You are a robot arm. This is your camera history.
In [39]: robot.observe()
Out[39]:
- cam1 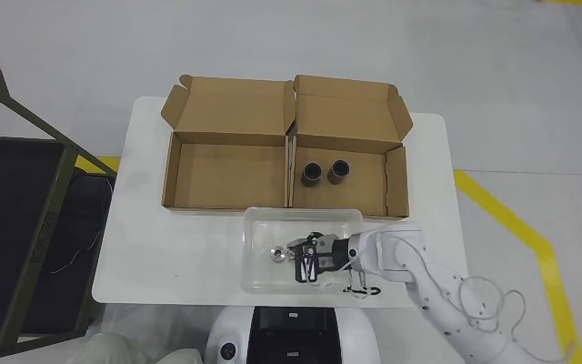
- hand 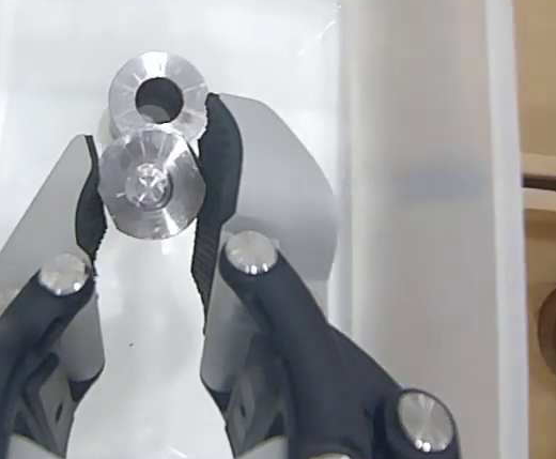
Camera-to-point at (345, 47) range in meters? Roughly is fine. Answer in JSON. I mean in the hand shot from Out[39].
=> {"answer_m": 0.25}
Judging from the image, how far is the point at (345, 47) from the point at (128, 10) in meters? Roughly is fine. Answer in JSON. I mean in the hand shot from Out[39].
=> {"answer_m": 0.11}
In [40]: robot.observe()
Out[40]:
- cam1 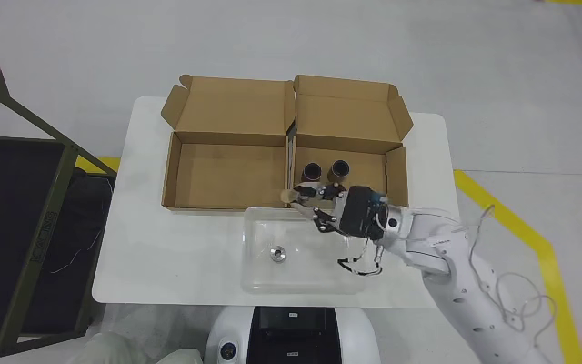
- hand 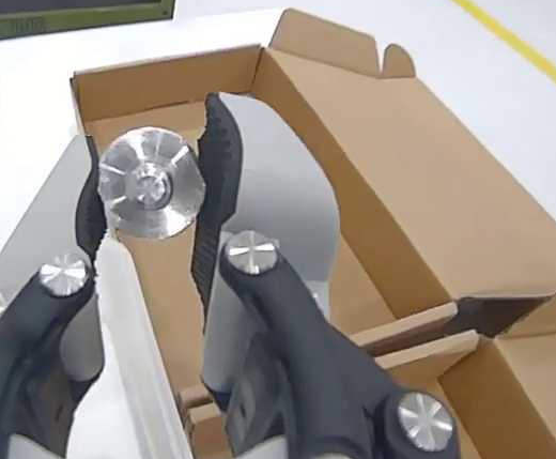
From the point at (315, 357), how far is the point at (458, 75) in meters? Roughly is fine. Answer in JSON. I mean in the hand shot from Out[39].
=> {"answer_m": 0.13}
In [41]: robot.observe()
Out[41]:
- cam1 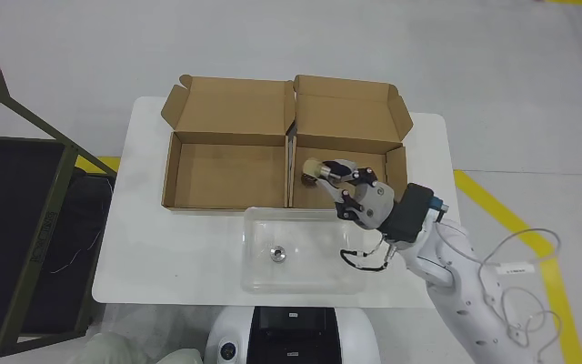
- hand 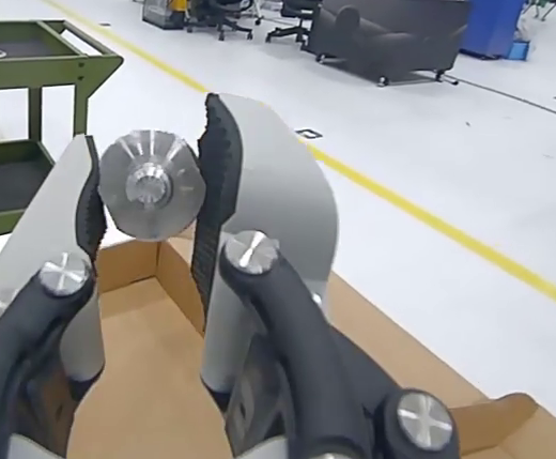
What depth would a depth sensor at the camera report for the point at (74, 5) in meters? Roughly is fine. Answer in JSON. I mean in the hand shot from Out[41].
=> {"answer_m": 4.59}
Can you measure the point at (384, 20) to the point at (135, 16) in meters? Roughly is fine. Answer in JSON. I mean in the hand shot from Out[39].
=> {"answer_m": 0.12}
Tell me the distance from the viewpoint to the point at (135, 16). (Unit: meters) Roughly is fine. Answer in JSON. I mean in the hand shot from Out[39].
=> {"answer_m": 0.23}
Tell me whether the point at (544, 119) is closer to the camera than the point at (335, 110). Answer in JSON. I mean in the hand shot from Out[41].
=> {"answer": false}
